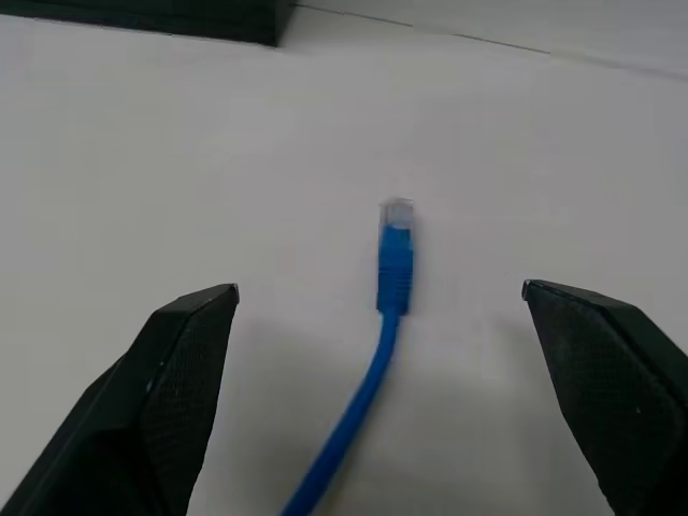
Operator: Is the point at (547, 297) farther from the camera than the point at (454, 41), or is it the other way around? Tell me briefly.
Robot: The point at (454, 41) is further away.
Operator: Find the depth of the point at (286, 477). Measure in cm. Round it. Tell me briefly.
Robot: 10 centimetres, roughly.
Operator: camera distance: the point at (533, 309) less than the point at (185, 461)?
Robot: No.
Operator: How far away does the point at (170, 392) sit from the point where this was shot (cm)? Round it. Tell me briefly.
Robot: Close to 6 centimetres.
